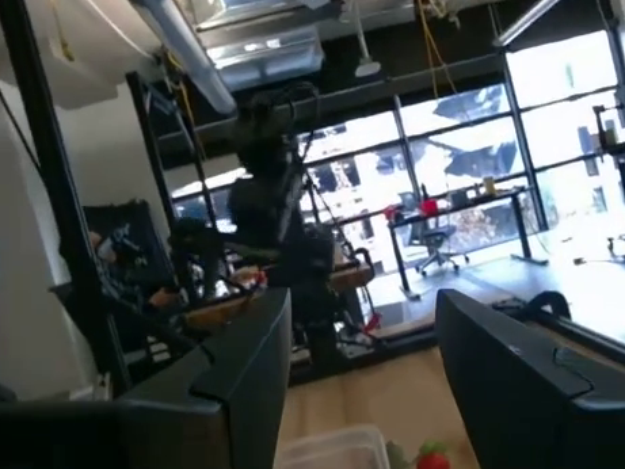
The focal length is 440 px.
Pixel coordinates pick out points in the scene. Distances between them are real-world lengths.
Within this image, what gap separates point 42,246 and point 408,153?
318.6 centimetres

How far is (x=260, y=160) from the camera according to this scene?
0.507 metres

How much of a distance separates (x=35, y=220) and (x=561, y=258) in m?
4.220

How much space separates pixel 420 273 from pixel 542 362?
424.8cm

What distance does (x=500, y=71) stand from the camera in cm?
440.1

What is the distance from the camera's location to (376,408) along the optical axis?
0.599 m

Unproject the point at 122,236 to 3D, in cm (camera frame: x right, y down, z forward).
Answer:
(-80.3, 0.8, 190.5)

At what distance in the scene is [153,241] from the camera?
6.849 feet

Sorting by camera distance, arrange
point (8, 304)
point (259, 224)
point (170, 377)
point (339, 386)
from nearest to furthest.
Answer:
point (170, 377) → point (259, 224) → point (339, 386) → point (8, 304)

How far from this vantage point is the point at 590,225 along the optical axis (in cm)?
402.4

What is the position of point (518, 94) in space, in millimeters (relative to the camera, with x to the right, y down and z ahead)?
(2058, -1401, 4288)

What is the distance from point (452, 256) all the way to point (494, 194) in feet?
2.350

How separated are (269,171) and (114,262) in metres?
1.592

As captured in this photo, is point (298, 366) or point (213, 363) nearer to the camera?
point (213, 363)

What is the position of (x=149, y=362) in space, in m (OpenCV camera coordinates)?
(-0.692, 0.546, 1.911)

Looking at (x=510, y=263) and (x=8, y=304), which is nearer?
(x=8, y=304)

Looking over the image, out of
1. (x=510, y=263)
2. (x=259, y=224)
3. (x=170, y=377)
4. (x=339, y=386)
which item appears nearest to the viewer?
(x=170, y=377)

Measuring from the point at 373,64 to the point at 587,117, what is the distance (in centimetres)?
219.2

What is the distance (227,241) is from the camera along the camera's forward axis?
51.0 centimetres

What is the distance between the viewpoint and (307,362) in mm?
809

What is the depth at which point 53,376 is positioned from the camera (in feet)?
9.657

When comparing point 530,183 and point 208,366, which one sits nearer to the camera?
point 208,366

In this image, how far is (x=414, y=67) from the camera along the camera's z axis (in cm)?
441.6
